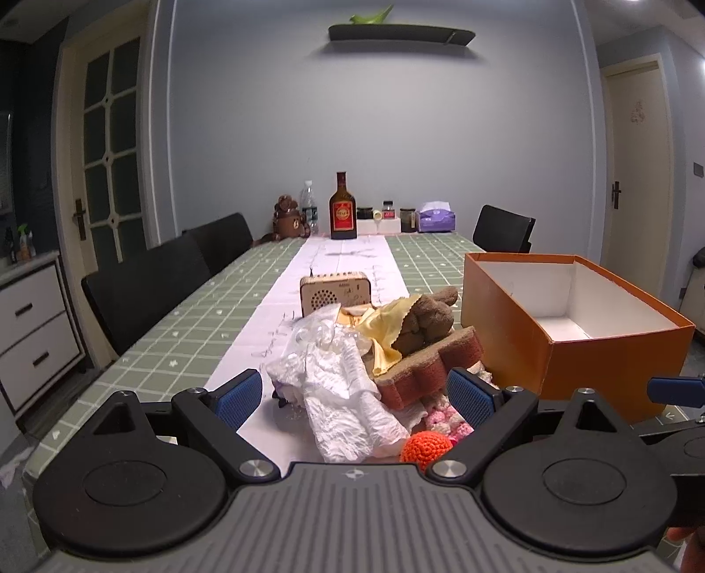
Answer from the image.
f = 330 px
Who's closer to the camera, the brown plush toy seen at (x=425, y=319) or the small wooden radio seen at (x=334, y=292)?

the brown plush toy

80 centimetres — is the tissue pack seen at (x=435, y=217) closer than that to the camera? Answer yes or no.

no

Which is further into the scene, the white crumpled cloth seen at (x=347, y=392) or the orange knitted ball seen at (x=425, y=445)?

the white crumpled cloth

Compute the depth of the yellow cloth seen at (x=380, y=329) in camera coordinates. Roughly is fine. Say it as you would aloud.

thirty-seven centimetres

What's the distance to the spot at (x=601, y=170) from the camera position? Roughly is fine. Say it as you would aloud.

one hundred twenty-two centimetres

